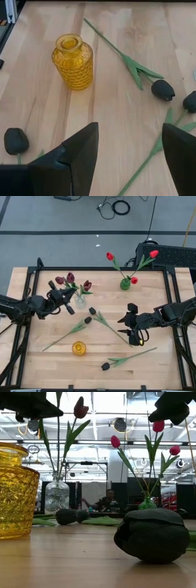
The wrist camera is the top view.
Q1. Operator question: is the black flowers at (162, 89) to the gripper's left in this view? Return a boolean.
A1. False

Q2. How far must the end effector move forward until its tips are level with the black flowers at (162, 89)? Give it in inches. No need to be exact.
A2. 8

